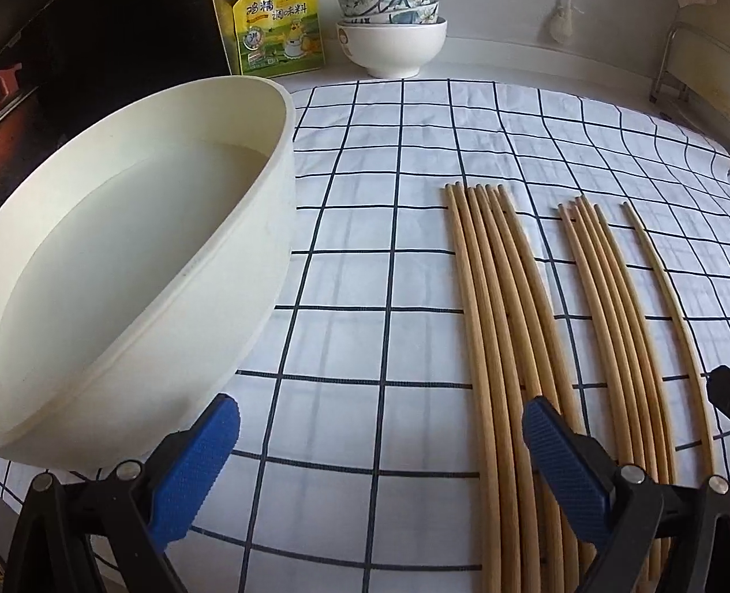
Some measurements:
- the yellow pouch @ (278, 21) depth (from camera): 38.1cm
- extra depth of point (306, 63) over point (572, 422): 29.4cm
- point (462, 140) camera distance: 27.0cm
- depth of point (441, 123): 28.8cm
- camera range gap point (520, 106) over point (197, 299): 19.4cm
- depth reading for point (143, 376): 9.0cm
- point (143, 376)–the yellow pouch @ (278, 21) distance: 51.2cm
